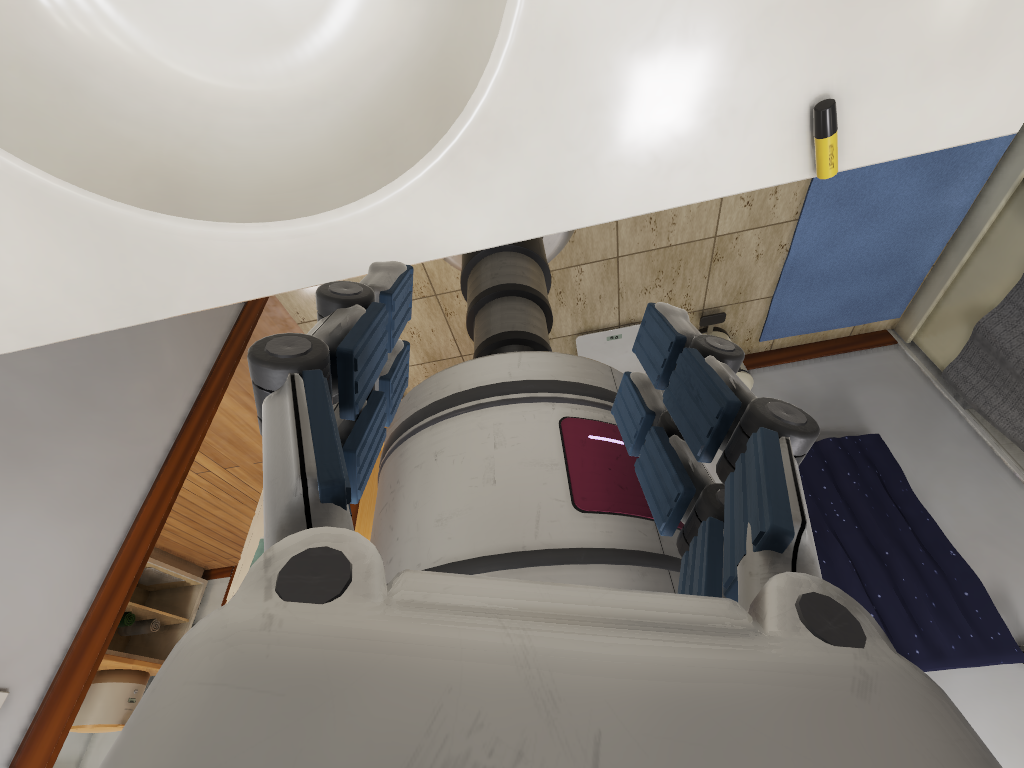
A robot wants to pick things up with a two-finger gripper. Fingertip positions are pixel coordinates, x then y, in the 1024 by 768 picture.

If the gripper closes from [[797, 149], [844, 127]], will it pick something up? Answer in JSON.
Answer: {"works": true}

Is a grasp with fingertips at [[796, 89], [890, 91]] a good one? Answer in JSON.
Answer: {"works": false, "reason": "slips"}

